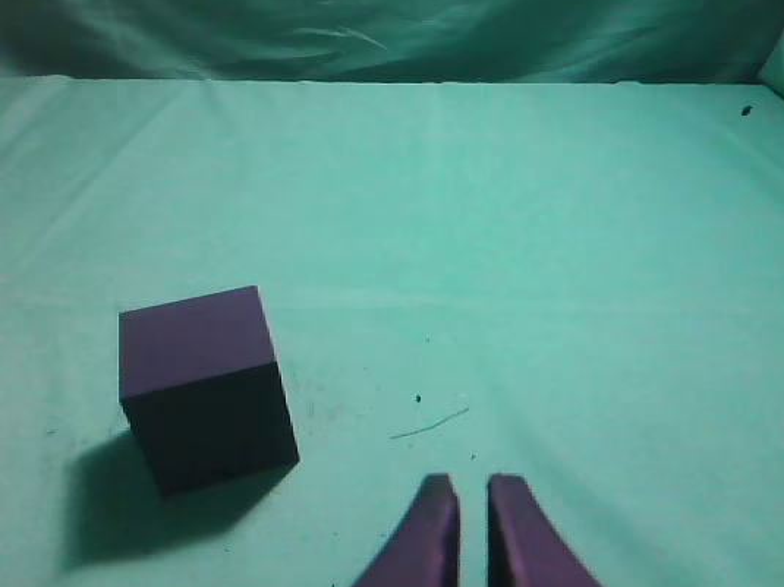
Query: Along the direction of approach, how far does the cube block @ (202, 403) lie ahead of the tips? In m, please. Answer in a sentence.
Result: Only counting the approach direction, the cube block @ (202, 403) is forward of the fingertip plane by 0.135 m.
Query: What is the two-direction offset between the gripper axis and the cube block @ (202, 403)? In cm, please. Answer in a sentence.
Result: To line the gripper up with the cube block @ (202, 403) in its own frame, it should move 9.6 cm left and 6.7 cm down.
